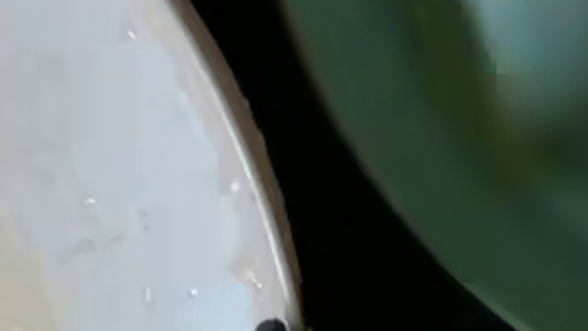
Input: Quick one: depth of the spot at (532, 144), in millimeters? Reply in plain English.
Output: The picture puts the spot at (532, 144) at a depth of 116 millimetres.
Input: Where along the depth axis is the spot at (412, 127), counting from the camera, in millimeters? Reply in plain English.
Output: The spot at (412, 127) lies at roughly 122 millimetres from the camera.
Input: distance between the spot at (539, 255) and the spot at (412, 127), in millimeters? Reply in plain English.
Output: The actual distance between the spot at (539, 255) and the spot at (412, 127) is close to 29 millimetres.
Input: How far is the spot at (175, 88) from where the picture was taken, in millimeters? Reply in plain English.
Output: Looking through the camera, the spot at (175, 88) is about 105 millimetres away.
Input: The spot at (170, 101) is how far from the camera, in millimeters? Reply in plain English.
Output: The camera sees the spot at (170, 101) at a depth of 105 millimetres.
Input: Camera-to-spot at (539, 255) range, in millimeters? Reply in plain English.
Output: The distance between the lens and the spot at (539, 255) is 117 millimetres.
Input: How far from the camera would you say the spot at (314, 31) is, in millimeters? Reply in plain English.
Output: In camera coordinates, the spot at (314, 31) has a depth of 123 millimetres.
Input: From the viewpoint of this shot, is the spot at (532, 157) under 50 millimetres away?
Output: no
